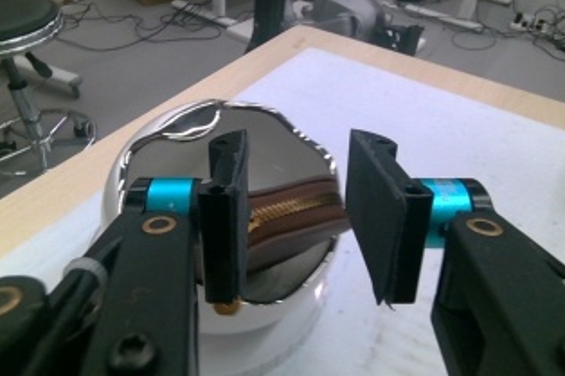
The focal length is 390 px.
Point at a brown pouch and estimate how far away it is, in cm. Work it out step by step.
Position in the image: (297, 209)
Opposite edges: (283, 185), (300, 252)
Span in pixels = √((300 − 283)² + (252 − 185)²) = 69 px
True span ≈ 3.1 cm
Depth = focal length × true span / span in pixels = 390 × 3.1 / 69 = 17.5 cm
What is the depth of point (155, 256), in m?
0.063
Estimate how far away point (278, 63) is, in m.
0.561
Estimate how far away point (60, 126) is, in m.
1.303
